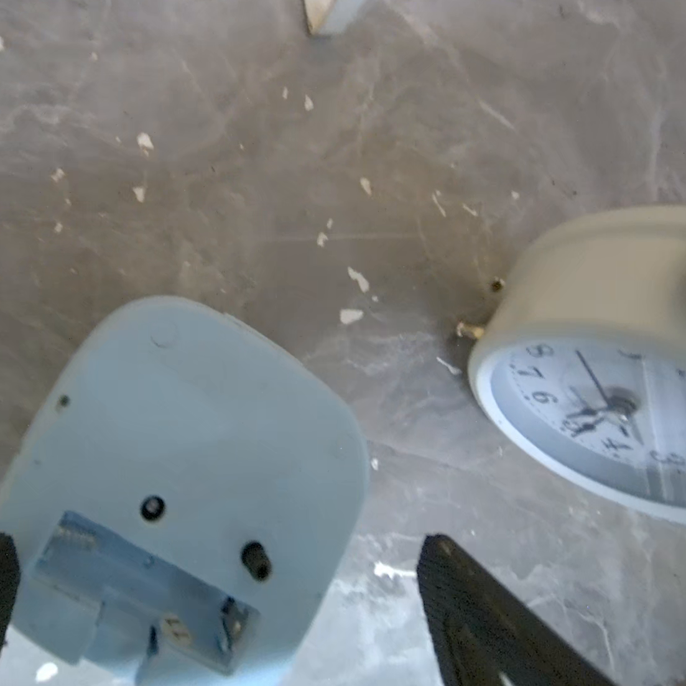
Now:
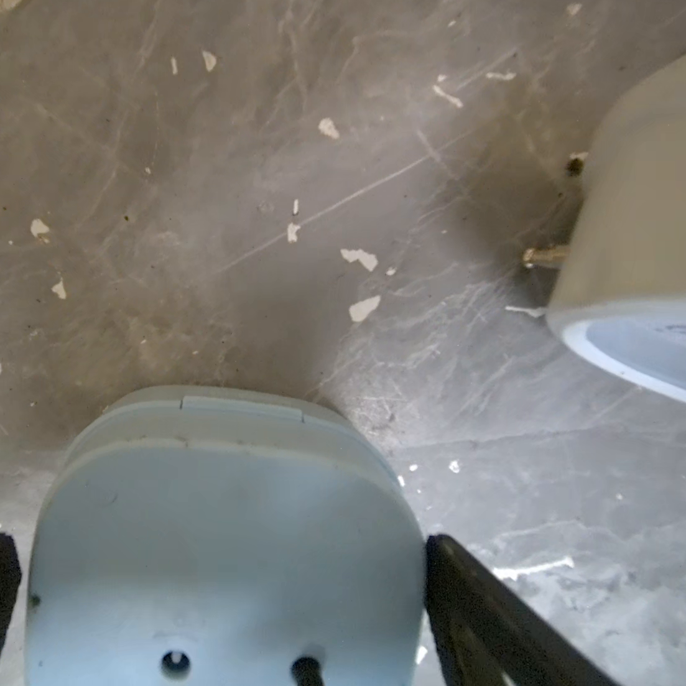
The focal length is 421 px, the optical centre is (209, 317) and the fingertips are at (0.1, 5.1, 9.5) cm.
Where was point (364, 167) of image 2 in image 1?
[380, 221]
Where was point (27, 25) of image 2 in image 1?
[199, 11]
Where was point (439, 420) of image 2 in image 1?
[375, 422]
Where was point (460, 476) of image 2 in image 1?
[377, 473]
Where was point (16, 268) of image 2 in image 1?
[112, 160]
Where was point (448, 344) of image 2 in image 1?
[396, 367]
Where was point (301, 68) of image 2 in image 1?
[362, 140]
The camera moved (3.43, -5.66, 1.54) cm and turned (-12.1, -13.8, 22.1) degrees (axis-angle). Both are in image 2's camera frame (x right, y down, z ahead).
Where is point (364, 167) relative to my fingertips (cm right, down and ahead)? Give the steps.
In image 1: (380, 221)
Lens distortion: small
With the camera's turn undone = (380, 221) rotated by (12.1, 13.8, -22.1) degrees = (453, 6)
Shift in y = 6 - 167 = -161 px
Pixels from centre = 6 - 317 = -311 px
Depth = (focal length × move down - pixels from centre × move ahead) / shift = (421 × (-5.66) - (-311) × 1.54) / (-161) = (-2382.86 - (-478.94)) / (-161) = -1903.92 / (-161) = 11.8 cm
Right of the camera ≈ 4.3 cm
Down from the camera ≈ -3.9 cm
From the fingertips = (right, down, depth) - fingertips = (4.3, -3.9, 11.8) - (0.1, 5.1, 9.5) = (4.2, -9.0, 2.3) cm
Between the fingers? no
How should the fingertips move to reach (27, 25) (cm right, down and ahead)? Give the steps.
In image 1: (199, 11)
Lens distortion: small
With the camera's turn undone = (199, 11) rotated by (12.1, 13.8, -22.1) degrees = (150, -132)
Shift in y = -132 - 25 = -157 px
Pixels from centre = -132 - 317 = -449 px
Depth = (focal length × move down - pixels from centre × move ahead) / shift = (421 × (-5.66) - (-449) × 1.54) / (-157) = (-2382.86 - (-691.46)) / (-157) = -1691.4 / (-157) = 10.8 cm
Right of the camera ≈ -4.7 cm
Down from the camera ≈ -7.0 cm
From the fingertips = (right, down, depth) - fingertips = (-4.7, -7.0, 10.8) - (0.1, 5.1, 9.5) = (-4.8, -12.1, 1.3) cm
Between the fingers? no
